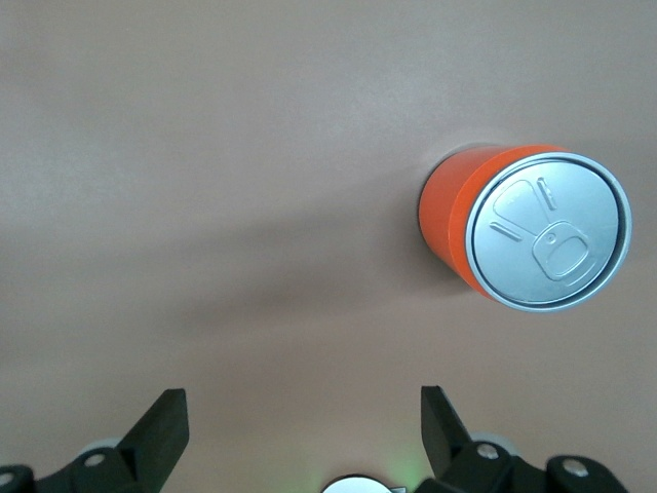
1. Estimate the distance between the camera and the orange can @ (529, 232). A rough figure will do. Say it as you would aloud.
forty centimetres
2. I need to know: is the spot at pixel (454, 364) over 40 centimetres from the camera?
yes
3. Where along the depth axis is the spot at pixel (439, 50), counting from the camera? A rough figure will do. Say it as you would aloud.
fifty-five centimetres
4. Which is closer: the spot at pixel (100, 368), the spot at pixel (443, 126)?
the spot at pixel (443, 126)
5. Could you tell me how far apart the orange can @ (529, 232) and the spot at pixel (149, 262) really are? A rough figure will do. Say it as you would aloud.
fifty-four centimetres
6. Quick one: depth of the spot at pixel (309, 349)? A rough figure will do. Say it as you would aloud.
sixty-six centimetres
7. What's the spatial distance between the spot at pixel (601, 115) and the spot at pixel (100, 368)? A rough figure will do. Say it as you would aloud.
eighty-eight centimetres
